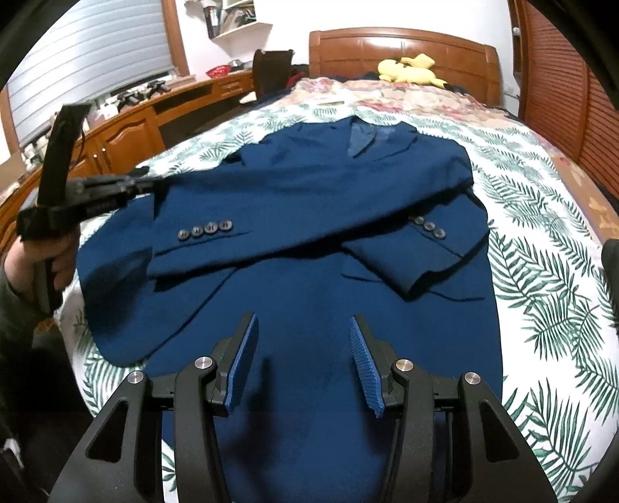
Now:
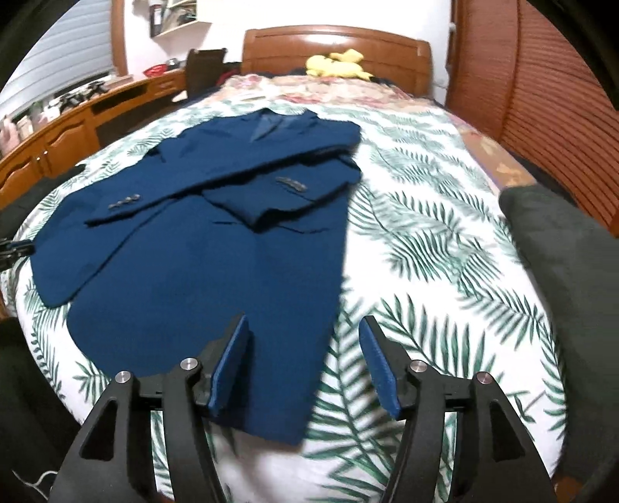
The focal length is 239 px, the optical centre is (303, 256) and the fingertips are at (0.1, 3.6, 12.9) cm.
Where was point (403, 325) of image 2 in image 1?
[543, 415]
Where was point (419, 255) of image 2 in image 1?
[551, 326]
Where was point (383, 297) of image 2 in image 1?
[532, 387]
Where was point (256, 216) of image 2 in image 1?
[413, 281]
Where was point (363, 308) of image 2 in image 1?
[516, 401]
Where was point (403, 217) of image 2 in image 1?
[532, 275]
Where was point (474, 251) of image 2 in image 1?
[585, 315]
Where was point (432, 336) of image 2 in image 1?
[557, 421]
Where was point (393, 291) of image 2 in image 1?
[537, 377]
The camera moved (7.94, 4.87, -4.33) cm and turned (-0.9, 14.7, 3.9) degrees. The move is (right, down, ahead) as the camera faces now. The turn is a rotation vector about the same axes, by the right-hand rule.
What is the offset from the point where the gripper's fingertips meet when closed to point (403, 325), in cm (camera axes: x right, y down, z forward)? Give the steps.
Match in image 1: (543, 415)
Lens distortion: too large to triangulate
Estimated depth ≈ 15.6 cm
Right of the camera ≈ 7.2 cm
Down from the camera ≈ 4.9 cm
Offset = (right, down, depth) - fingertips = (7.2, 4.9, 15.6) - (0.1, 3.6, 12.9) = (7.1, 1.3, 2.7) cm
If I closed now, would that point be between the fingertips? no
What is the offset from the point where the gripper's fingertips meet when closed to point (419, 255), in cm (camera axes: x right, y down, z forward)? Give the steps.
Match in image 1: (551, 326)
Lens distortion: too large to triangulate
Estimated depth ≈ 21.9 cm
Right of the camera ≈ 11.7 cm
Down from the camera ≈ -0.1 cm
Offset = (right, down, depth) - fingertips = (11.7, -0.1, 21.9) - (0.1, 3.6, 12.9) = (11.6, -3.7, 9.0) cm
If I closed now, would that point be between the fingertips? no
